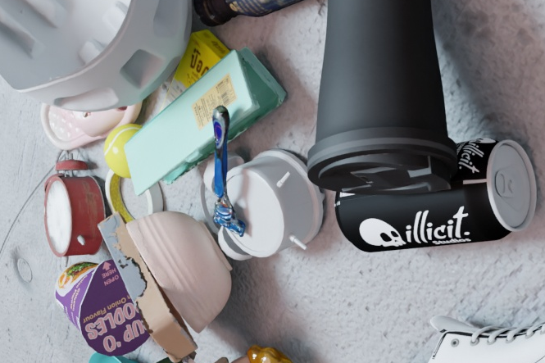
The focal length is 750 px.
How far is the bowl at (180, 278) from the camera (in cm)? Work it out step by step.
Opposite edges: (146, 215), (213, 320)
Actual size: about 14.3 cm
Size in pixels = sqrt((213 - 146)^2 + (320 - 215)^2) = 125 px
Depth = focal length * actual size / size in pixels = 750 * 14.3 / 125 = 85.8 cm
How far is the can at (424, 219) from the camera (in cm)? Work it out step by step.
Opposite edges: (335, 206), (536, 184)
Actual size: about 16.7 cm
Size in pixels = sqrt((536 - 335)^2 + (206 - 184)^2) = 202 px
Depth = focal length * actual size / size in pixels = 750 * 16.7 / 202 = 62.0 cm
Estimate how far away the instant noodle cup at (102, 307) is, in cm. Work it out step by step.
Opposite edges: (74, 263), (123, 355)
Actual size: about 14.2 cm
Size in pixels = sqrt((123 - 74)^2 + (355 - 263)^2) = 104 px
Depth = focal length * actual size / size in pixels = 750 * 14.2 / 104 = 102.4 cm
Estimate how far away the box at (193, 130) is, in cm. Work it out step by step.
Opposite edges: (128, 168), (268, 70)
Actual size: about 17.5 cm
Size in pixels = sqrt((268 - 128)^2 + (168 - 70)^2) = 171 px
Depth = focal length * actual size / size in pixels = 750 * 17.5 / 171 = 76.8 cm
